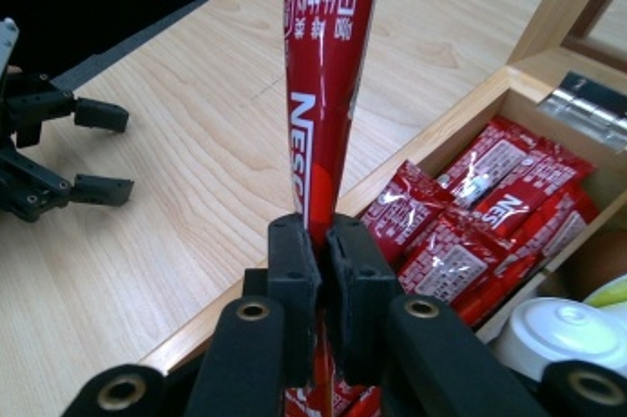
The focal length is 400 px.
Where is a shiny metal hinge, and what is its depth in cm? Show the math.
Position in the image: (598, 100)
Edge pixels: (585, 133), (608, 88)
Size in the image = sqrt((608 - 585)^2 + (133 - 88)^2) = 51 px
True size: about 2.1 cm
Distance = focal length * true size / size in the image = 400 * 2.1 / 51 = 16.5 cm
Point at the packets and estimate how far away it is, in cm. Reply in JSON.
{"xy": [477, 227], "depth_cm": 15.3}
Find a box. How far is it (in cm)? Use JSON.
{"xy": [477, 100], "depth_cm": 19.1}
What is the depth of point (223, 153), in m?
0.306
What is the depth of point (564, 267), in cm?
19.3
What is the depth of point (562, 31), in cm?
17.7
